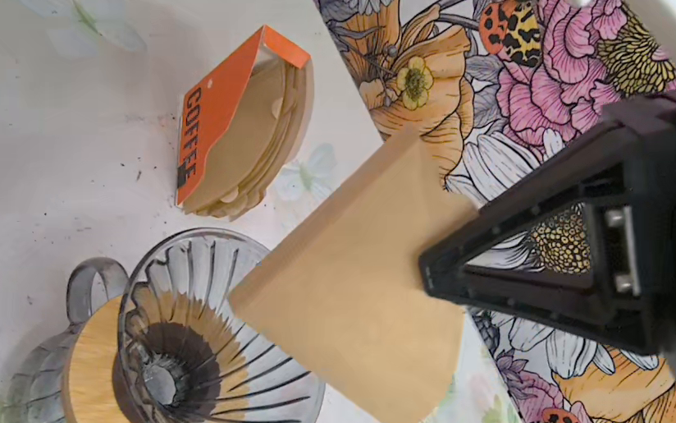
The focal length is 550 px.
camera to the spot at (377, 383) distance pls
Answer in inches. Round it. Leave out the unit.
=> 9
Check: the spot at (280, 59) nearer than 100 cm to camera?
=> Yes.
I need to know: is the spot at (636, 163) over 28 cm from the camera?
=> No.
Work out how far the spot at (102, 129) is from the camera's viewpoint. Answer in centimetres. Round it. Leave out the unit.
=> 47
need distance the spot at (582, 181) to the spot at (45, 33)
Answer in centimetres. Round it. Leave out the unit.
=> 46
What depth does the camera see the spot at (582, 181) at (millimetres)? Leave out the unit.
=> 163
